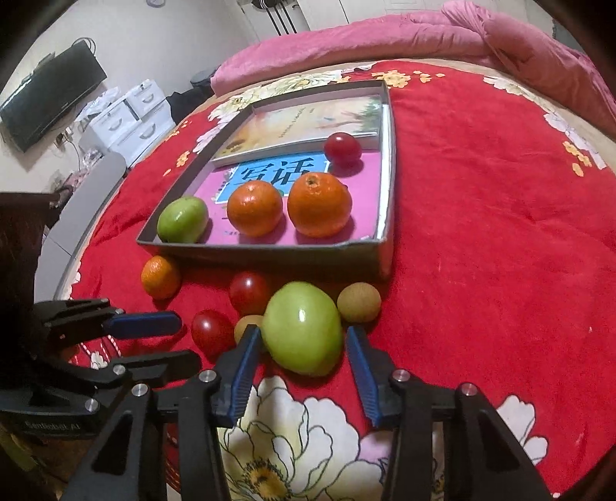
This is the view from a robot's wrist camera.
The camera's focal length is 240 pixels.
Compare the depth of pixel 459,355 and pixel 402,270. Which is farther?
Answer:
pixel 402,270
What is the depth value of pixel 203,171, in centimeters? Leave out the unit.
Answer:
26.3
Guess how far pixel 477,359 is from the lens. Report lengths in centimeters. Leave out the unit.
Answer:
8.5
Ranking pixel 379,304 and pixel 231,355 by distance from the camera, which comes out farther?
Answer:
pixel 379,304
